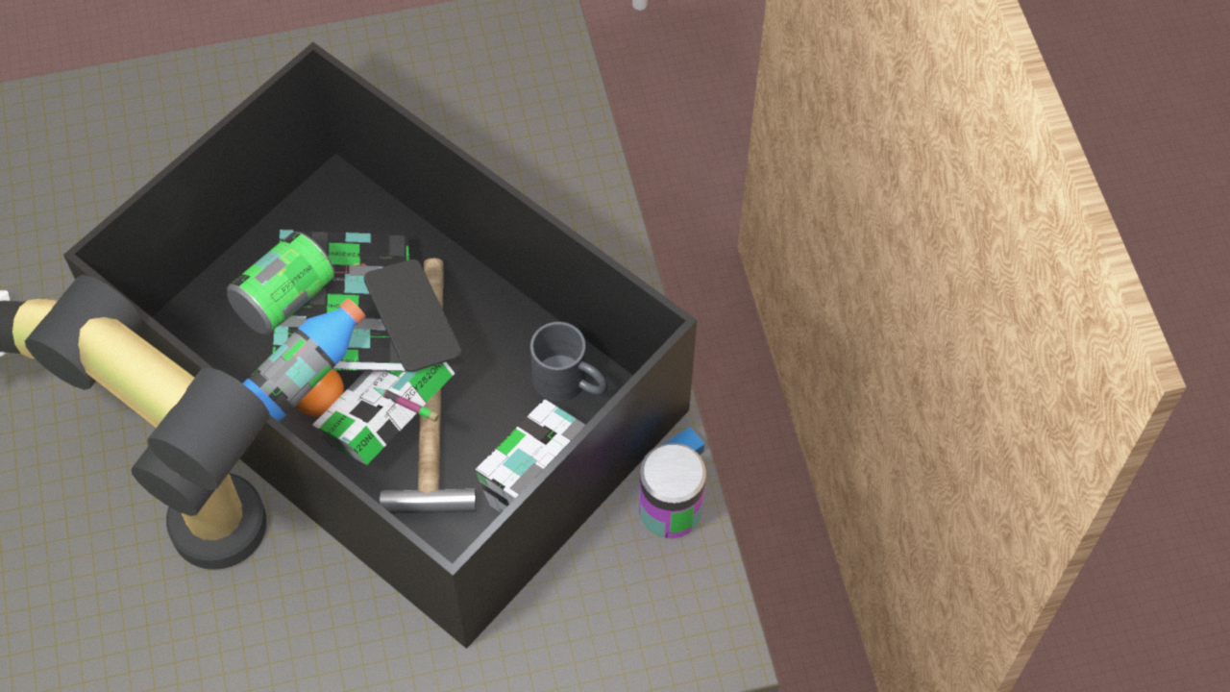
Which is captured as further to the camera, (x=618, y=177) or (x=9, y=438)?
(x=618, y=177)

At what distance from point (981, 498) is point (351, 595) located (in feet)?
2.443

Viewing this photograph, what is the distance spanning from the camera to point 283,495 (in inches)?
87.06

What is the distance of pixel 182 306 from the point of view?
2.338 meters

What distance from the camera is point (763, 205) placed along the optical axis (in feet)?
10.069

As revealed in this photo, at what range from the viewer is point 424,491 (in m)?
2.188

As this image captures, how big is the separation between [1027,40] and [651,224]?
1.619 metres

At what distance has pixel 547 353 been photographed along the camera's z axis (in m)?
2.288

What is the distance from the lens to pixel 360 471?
222.8cm

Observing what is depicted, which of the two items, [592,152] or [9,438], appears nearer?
[9,438]

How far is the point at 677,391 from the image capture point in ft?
7.174

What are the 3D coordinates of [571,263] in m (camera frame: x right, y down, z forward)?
(-0.051, -0.096, 2.185)

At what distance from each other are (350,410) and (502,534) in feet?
1.013

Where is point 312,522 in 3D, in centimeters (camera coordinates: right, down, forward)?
(-35.5, 20.7, 219.8)

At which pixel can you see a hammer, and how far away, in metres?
(430, 450), 2.213 metres

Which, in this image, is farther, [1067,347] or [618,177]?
[618,177]

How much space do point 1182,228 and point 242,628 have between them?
6.520ft

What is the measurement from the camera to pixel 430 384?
2.191 meters
